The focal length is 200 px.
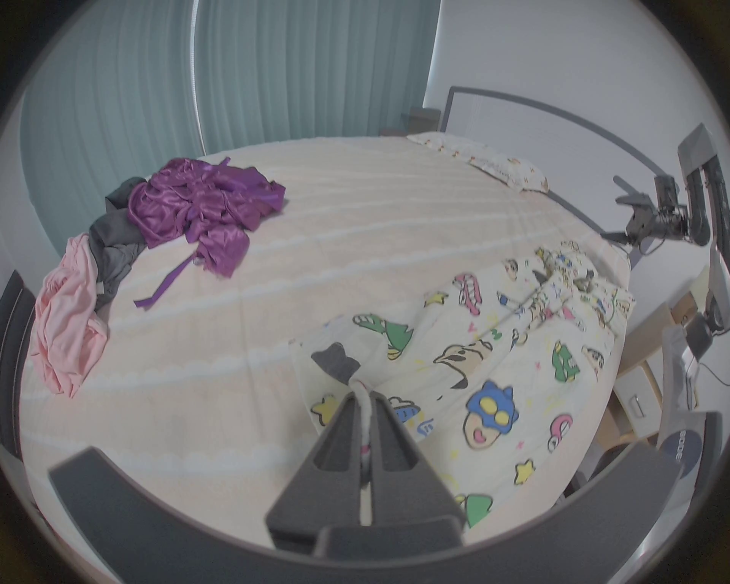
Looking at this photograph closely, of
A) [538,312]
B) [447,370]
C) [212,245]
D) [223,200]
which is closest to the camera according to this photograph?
[447,370]

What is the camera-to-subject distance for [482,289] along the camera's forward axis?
0.621 feet

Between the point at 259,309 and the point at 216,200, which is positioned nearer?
the point at 259,309

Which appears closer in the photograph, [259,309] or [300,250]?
[259,309]

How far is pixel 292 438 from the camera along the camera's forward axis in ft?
0.360

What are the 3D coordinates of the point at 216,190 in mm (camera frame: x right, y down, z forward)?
(-217, -150, 229)

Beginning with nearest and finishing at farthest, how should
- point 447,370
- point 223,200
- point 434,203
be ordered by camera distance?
point 447,370 < point 223,200 < point 434,203

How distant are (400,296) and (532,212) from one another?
57.9 cm

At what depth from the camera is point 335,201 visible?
33.3 centimetres

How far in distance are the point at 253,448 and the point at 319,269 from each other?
17.8 cm

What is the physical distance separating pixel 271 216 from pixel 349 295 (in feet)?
0.683

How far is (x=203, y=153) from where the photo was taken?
2.821 ft

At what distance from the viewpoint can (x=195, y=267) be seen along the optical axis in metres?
0.206

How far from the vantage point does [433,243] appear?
0.882 feet

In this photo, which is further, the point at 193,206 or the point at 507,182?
the point at 507,182

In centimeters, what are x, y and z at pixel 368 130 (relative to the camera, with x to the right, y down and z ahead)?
(3.5, -127.4, 128.9)

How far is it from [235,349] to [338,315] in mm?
97

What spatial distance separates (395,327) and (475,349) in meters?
0.065

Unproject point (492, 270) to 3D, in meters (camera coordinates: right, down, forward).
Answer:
(0.161, -0.027, 0.219)

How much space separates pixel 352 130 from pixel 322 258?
1515 mm

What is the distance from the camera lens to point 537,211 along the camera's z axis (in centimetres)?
46.4

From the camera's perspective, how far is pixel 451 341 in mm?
143

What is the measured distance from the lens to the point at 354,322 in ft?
0.496
